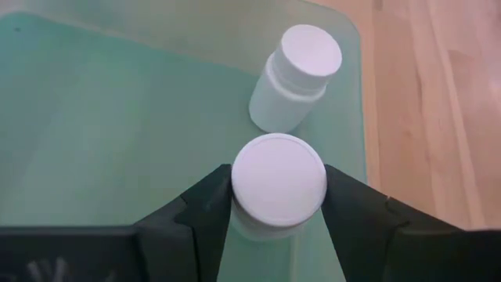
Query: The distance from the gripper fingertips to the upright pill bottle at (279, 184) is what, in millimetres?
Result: about 15mm
